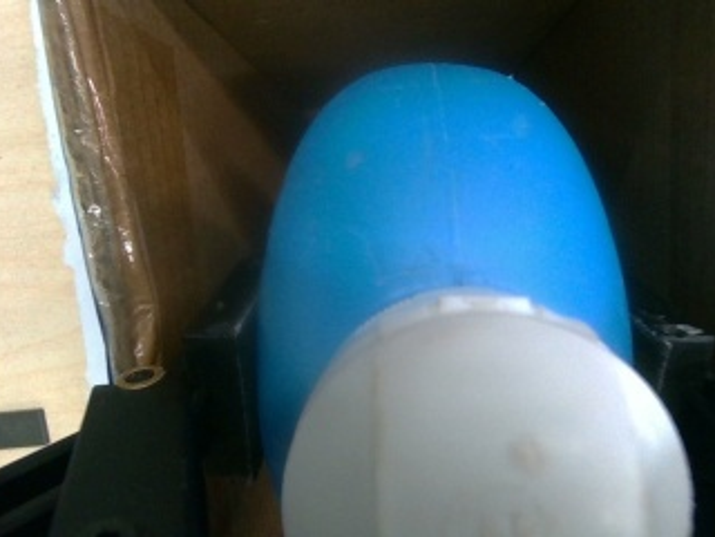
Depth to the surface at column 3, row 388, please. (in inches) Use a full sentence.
The z-distance from the camera to the surface at column 3, row 388 is 10.1 inches.
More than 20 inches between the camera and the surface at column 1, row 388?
nope
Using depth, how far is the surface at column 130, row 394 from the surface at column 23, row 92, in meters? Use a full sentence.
The surface at column 23, row 92 lies at a distance from the surface at column 130, row 394 of about 0.236 meters.
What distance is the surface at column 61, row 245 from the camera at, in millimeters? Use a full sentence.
From the viewpoint of this photo, the surface at column 61, row 245 is 243 millimeters away.
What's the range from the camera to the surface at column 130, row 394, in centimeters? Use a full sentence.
The z-distance from the camera to the surface at column 130, row 394 is 6.8 centimeters.
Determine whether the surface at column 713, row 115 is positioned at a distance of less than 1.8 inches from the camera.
nope
